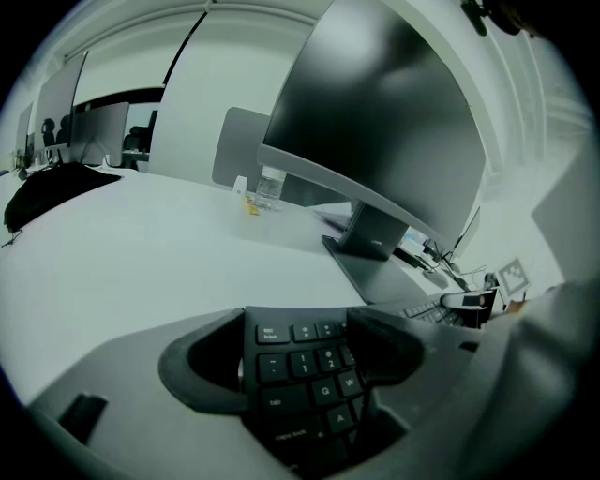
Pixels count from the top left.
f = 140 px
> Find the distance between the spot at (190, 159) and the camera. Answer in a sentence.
The spot at (190, 159) has a depth from the camera of 15.7 inches.
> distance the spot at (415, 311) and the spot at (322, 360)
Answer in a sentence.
The distance from the spot at (415, 311) to the spot at (322, 360) is 6.7 inches.
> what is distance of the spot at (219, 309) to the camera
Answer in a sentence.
The distance from the camera to the spot at (219, 309) comes out to 4.3 inches.
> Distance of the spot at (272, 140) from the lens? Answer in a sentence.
Relative to the camera, the spot at (272, 140) sits at a depth of 4.1 inches.
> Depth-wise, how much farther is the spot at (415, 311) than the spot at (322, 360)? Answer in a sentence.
The range offset of the spot at (415, 311) beyond the spot at (322, 360) is 3.1 inches.
